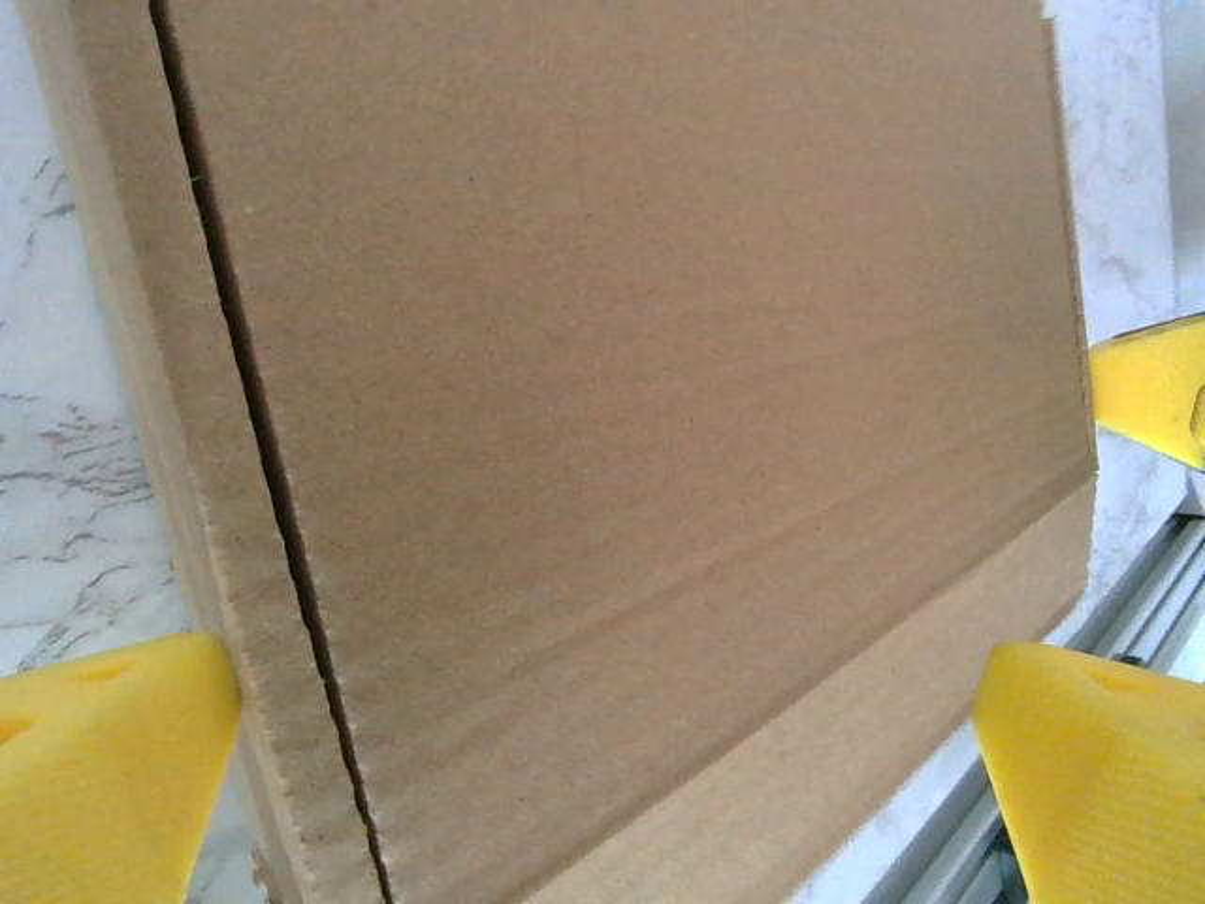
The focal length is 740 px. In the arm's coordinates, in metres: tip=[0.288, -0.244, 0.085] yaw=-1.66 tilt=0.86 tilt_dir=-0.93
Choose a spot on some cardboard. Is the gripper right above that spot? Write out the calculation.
Cardboard: pixel (605, 362)
Going straight down, the gripper lands at: (492, 637)
Error right in the image ≈ 0.023 m
Error up in the image ≈ 0.046 m
Image right, in the arm's axes = (cos(yaw), sin(yaw)) = (cos(-1.66), sin(-1.66)) = (-0.089, -0.996)
Image up, in the arm's axes = (-sin(yaw), cos(yaw)) = (0.996, -0.089)
Move = error right × image right + error up × image up = 0.023 × (-0.089, -0.996) + 0.046 × (0.996, -0.089) = (0.044, -0.027) m
New position = tip + move = (0.288, -0.244) + (0.044, -0.027) = (0.332, -0.271) m
Distance to move = √(0.044² + (-0.027)²) = 0.052 m
Lined up (within 0.02 m)? 0.052 ≥ 0.02, so no
